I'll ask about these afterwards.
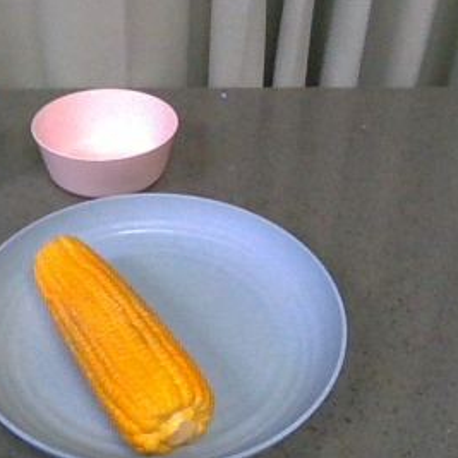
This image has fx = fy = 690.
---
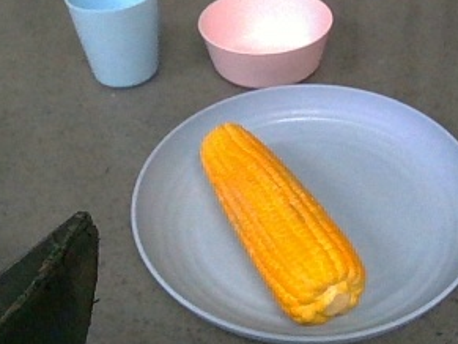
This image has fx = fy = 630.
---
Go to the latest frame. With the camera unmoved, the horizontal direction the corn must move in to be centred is left.
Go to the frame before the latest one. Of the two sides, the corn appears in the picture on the left.
